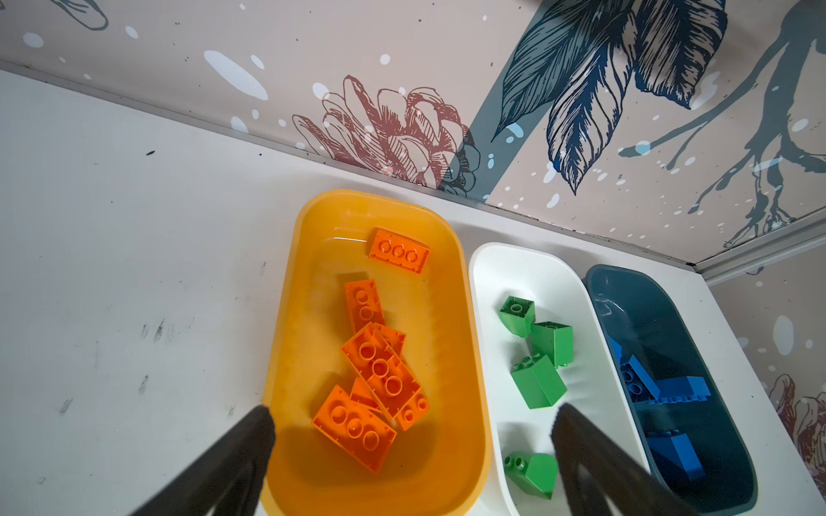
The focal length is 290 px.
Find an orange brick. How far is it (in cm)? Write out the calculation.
Pixel: (394, 250)
Edge pixels: (373, 242), (426, 260)
Apparent size = √((426 − 373)² + (260 − 242)²) = 56 px
Actual size ≈ 6.3 cm
Distance from the camera = focal length × actual size / apparent size = 290 × 6.3 / 56 = 32.6 cm
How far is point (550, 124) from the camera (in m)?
0.39
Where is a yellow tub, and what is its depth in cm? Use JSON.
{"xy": [431, 477], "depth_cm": 23.6}
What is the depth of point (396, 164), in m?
0.42
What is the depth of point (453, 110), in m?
0.37
